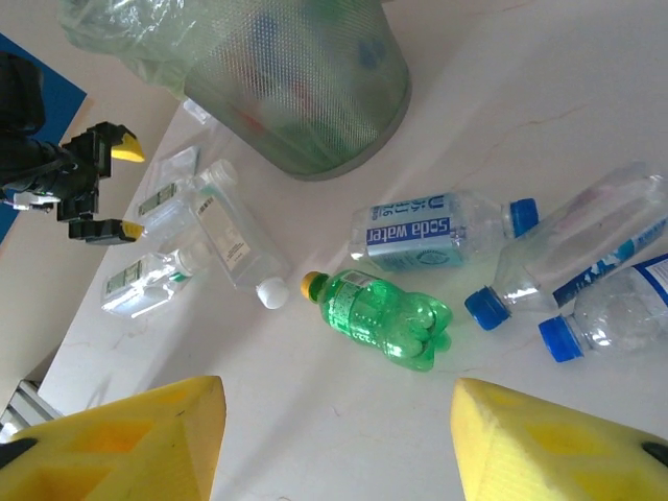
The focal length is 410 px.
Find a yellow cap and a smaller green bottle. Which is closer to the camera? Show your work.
Yellow cap: pixel (309, 277), depth ~ 42.2 cm
Smaller green bottle: pixel (400, 323), depth ~ 32.5 cm
Depths: 32.5 < 42.2
Closer: smaller green bottle
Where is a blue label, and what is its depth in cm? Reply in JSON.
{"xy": [637, 244], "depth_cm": 27.7}
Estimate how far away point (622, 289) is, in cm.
26.2
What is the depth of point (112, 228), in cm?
48.9
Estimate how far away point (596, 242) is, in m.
0.283
